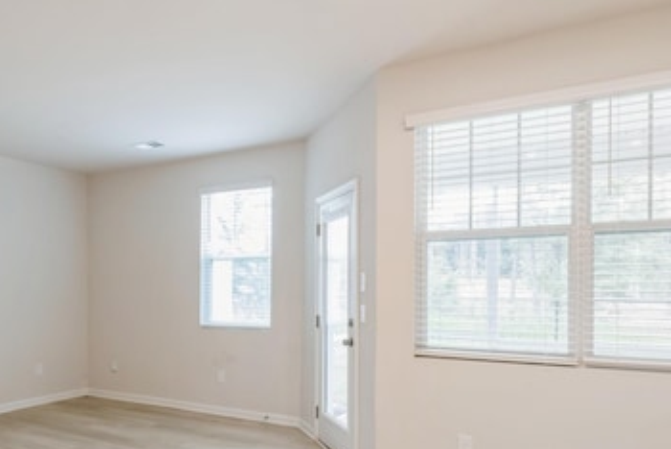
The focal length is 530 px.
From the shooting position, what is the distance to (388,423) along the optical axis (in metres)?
3.23

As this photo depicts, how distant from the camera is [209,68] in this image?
3.39 meters

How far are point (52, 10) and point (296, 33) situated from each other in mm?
1235

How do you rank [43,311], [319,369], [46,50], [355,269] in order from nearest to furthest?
1. [46,50]
2. [355,269]
3. [319,369]
4. [43,311]

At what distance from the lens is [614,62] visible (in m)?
2.96

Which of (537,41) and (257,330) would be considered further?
(257,330)

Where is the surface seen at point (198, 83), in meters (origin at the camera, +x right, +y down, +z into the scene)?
(-0.94, -0.93, 3.62)

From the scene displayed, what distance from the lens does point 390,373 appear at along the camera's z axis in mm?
3248

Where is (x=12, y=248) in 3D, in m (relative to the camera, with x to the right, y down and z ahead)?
(-3.45, 0.26, 5.32)

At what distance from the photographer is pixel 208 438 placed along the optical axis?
4338 millimetres

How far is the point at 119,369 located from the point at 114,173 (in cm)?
230

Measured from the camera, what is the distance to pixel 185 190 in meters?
5.65

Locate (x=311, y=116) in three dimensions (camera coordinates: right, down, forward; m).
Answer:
(-0.22, -0.85, 4.40)

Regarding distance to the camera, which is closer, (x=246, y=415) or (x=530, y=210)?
(x=530, y=210)

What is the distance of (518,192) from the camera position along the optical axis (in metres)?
3.09

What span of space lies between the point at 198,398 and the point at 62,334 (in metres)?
1.88

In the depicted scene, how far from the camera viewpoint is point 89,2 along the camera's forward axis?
259 centimetres

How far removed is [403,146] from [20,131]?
3403mm

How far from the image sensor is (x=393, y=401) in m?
3.23

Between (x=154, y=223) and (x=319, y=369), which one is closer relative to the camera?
(x=319, y=369)

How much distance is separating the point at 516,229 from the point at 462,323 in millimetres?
610

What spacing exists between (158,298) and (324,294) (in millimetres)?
2258

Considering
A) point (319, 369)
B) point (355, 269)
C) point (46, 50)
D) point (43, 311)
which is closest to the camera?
point (46, 50)
